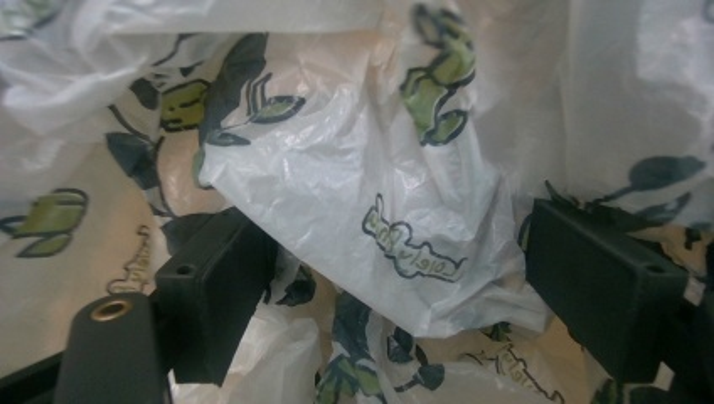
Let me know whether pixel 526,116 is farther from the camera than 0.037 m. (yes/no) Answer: Yes
